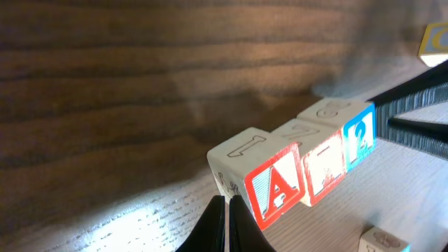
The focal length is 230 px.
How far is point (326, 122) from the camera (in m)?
0.118
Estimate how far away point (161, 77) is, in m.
0.091
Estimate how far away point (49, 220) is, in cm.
8.0
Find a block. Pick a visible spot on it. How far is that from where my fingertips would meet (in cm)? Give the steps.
Where the fingertips would meet: pixel (223, 206), depth ≈ 9.5 cm
Block: pixel (254, 161), depth ≈ 9.0 cm
Ahead = object depth − fingertip depth = 9.0 − 9.5 = -0.5 cm
Right of the fingertips ≈ 1.2 cm
Down from the fingertips ≈ -2.0 cm
Distance = √(ahead² + right² + down²) = √((-0.5)² + 1.2² + (-2.0)²) = 2.4 cm
